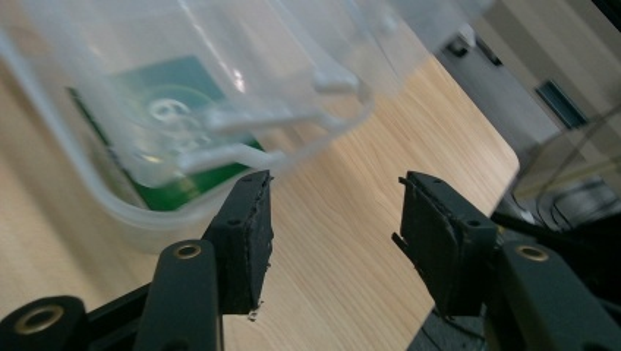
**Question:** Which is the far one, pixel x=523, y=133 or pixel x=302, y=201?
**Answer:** pixel x=523, y=133

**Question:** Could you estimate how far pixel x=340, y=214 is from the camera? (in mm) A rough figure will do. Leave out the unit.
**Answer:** 302

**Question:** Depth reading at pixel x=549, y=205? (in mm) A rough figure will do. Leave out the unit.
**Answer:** 1485

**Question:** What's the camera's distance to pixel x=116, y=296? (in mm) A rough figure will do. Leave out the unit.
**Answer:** 202

